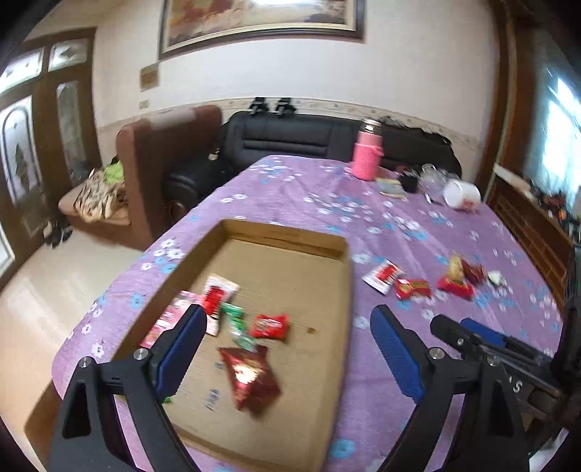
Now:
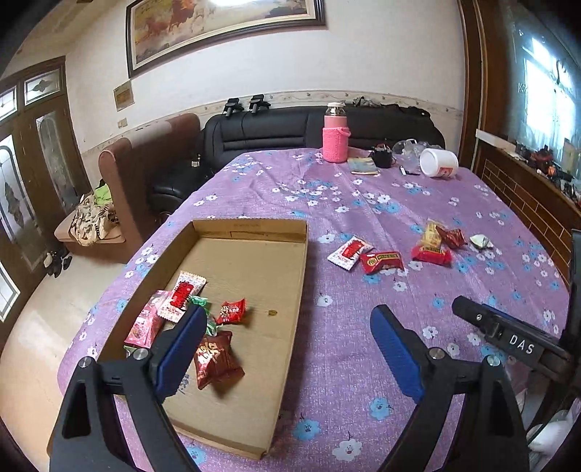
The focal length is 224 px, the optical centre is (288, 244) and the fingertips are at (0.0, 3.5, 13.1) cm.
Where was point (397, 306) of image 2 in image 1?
[426, 333]
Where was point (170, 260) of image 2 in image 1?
[198, 259]
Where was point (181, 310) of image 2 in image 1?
[211, 317]
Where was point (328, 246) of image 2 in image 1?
[362, 266]
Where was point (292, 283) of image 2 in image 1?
[331, 301]
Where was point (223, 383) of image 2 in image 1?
[261, 403]
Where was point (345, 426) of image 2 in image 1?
[377, 445]
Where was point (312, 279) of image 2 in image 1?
[349, 299]
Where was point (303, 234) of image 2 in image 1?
[339, 251]
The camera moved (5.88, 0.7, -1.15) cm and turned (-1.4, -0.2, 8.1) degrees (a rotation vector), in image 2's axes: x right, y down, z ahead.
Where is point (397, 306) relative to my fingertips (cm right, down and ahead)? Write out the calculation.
Match in image 1: (426, 333)
Lens distortion: too large to triangulate
Estimated depth ≈ 24.8 cm
Right of the camera ≈ 13.6 cm
Down from the camera ≈ 7.7 cm
Offset = (right, down, depth) - fingertips = (13.6, 7.7, 24.8) - (0.0, 3.5, 13.1) = (13.6, 4.2, 11.7) cm
Between the fingers? no
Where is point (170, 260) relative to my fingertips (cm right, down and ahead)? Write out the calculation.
Match in image 1: (198, 259)
Lens distortion: too large to triangulate
Estimated depth ≈ 31.2 cm
Right of the camera ≈ -18.3 cm
Down from the camera ≈ 2.6 cm
Offset = (right, down, depth) - fingertips = (-18.3, 2.6, 31.2) - (0.0, 3.5, 13.1) = (-18.3, -0.9, 18.1) cm
Between the fingers? no
